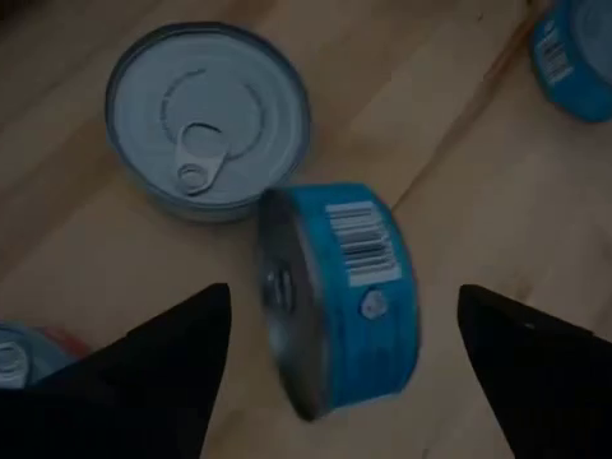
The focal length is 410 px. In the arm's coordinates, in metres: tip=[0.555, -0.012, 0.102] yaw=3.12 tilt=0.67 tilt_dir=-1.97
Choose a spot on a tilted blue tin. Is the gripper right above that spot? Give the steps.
Tilted blue tin: at (341, 300)
Spot straight below the gripper: (340, 308)
Gap right in the picture ≈ 0.000 m
Gap up in the picture ≈ 0.002 m
Picture right, in the arm's axes = (cos(yaw), sin(yaw)) = (cos(3.12), sin(3.12)) = (-1.000, 0.022)
Picture up, in the arm's axes = (-sin(yaw), cos(yaw)) = (-0.022, -1.000)
Move = gap right × picture right + gap up × picture up = 0.000 × (-1.000, 0.022) + 0.002 × (-0.022, -1.000) = (0.000, -0.002) m
Target = tip + move = (0.555, -0.012) + (0.000, -0.002) = (0.555, -0.014) m
Distance to move = √(0.000² + (-0.002)²) = 0.002 m
Lined up (within 0.02 m)? 0.002 < 0.02, so yes
